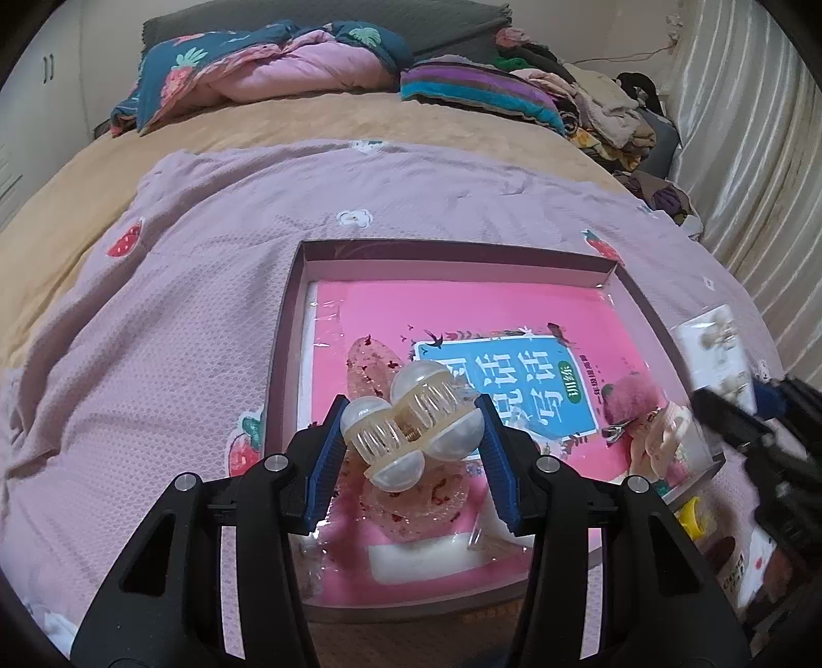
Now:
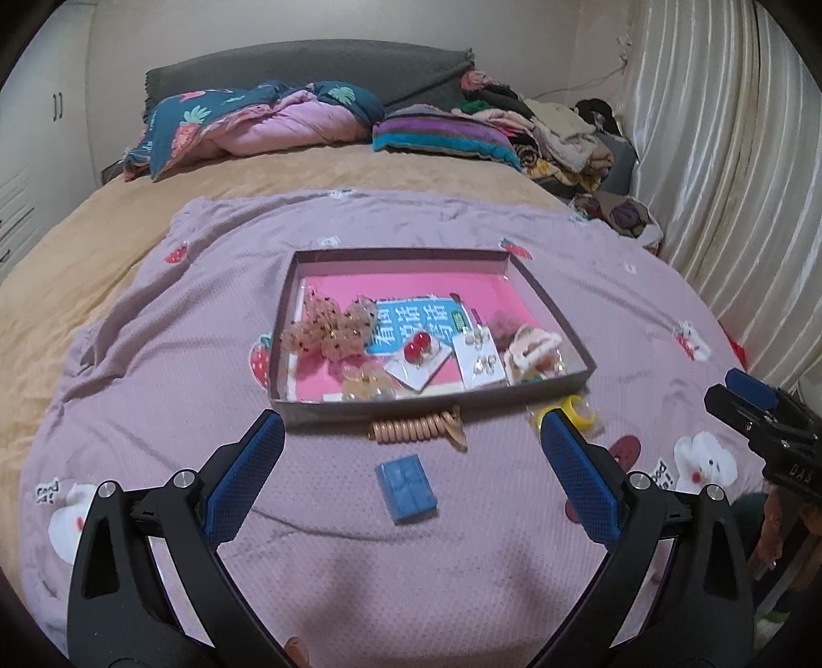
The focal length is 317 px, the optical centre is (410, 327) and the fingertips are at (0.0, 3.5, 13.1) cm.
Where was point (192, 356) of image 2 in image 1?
[136, 446]
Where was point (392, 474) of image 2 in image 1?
out of view
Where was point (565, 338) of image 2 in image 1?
[691, 411]
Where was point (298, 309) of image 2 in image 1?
[307, 352]
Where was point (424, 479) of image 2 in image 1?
out of view
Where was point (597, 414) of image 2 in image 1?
[709, 521]
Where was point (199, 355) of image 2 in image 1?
[145, 447]
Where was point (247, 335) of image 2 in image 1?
[217, 414]
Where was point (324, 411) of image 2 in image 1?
[379, 621]
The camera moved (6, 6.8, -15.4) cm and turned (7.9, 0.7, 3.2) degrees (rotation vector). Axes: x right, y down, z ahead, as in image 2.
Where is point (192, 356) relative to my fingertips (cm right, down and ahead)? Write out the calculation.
Match in image 1: (136, 446)
Lens distortion: too large to triangulate
Depth by eye ≈ 26.8 cm
Right of the camera ≈ -22.3 cm
Down from the camera ≈ 3.0 cm
Offset = (right, down, depth) − fingertips = (-22.3, 3.0, 26.8) − (0.0, 3.5, 13.1) = (-22.3, -0.5, 13.7) cm
If I closed now, would that point be between the fingertips? no
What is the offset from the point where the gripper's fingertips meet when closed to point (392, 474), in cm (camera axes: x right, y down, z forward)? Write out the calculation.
Match in image 1: out of view, so can't triangulate
Depth by eye ≈ 19.8 cm
Right of the camera ≈ -1.2 cm
Down from the camera ≈ 9.9 cm
Offset = (right, down, depth) − fingertips = (-1.2, 9.9, 19.8) − (0.0, 3.5, 13.1) = (-1.2, 6.4, 6.7) cm
If I closed now, would that point be between the fingertips? no
